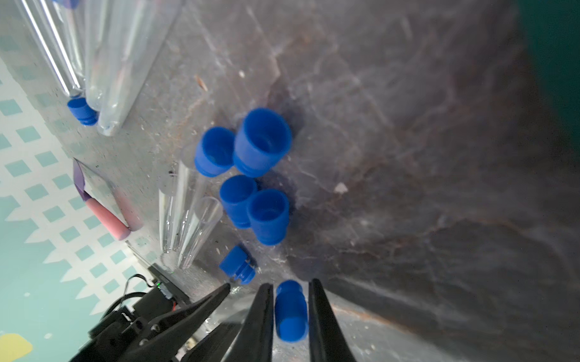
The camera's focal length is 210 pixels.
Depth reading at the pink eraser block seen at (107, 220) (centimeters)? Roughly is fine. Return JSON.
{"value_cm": 43}
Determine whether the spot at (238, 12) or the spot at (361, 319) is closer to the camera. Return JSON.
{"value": "spot at (238, 12)"}
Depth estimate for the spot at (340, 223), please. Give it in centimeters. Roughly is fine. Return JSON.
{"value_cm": 8}
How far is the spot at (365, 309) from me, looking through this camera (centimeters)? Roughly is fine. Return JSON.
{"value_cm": 9}
